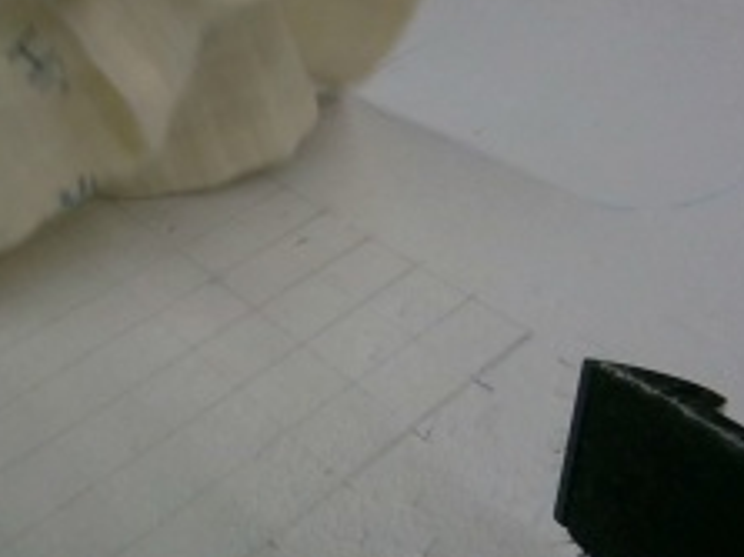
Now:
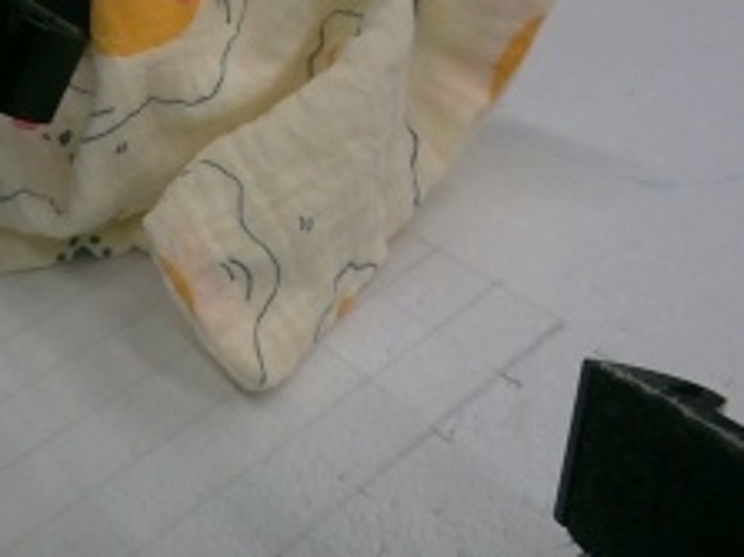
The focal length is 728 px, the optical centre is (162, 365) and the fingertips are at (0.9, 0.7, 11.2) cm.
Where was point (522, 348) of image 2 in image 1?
[493, 356]
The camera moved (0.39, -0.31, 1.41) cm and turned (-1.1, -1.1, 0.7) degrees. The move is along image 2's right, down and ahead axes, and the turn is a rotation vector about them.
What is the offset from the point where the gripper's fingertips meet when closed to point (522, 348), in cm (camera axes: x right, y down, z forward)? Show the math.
Same point in image 1: (493, 356)
Lens distortion: small
Corrected for the turn = (493, 356) rotated by (1.1, 1.1, -0.7) degrees = (510, 338)
Parallax in x = 510 − 522 = -12 px
Pixels from centre = 510 − 162 = 348 px
Depth = (focal length × move right − pixels from centre × move ahead) ÷ parallax = (728 × 0.39 − 348 × 1.41) ÷ (-12) = (283.92 − 490.68) ÷ (-12) = -206.76 ÷ (-12) = 17.2 cm
Right of the camera = (x − centre x) × depth ÷ focal length = (522 − 162) × 17.2 ÷ 728 = 8.5 cm
Down from the camera = (y − centre y) × depth ÷ focal length = (348 − 365) × 17.2 ÷ 728 = -0.4 cm
From the fingertips = (right, down, depth) − fingertips = (8.5, -0.4, 17.2) − (0.9, 0.7, 11.2) = (7.6, -1.1, 6.0) cm
Between the fingers? no
